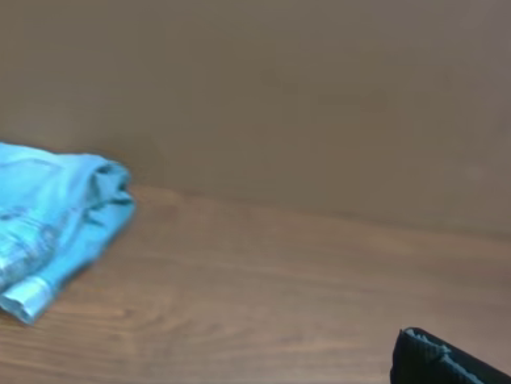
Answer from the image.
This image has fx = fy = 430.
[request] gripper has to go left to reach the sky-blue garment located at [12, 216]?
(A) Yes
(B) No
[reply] A
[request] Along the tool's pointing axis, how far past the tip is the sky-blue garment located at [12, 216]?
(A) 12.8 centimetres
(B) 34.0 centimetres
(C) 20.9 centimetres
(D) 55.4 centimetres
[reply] B
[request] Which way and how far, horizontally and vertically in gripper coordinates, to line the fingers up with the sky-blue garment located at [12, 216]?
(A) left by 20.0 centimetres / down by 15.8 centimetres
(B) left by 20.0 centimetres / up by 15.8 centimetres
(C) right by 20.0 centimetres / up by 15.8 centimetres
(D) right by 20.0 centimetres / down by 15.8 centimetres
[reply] A
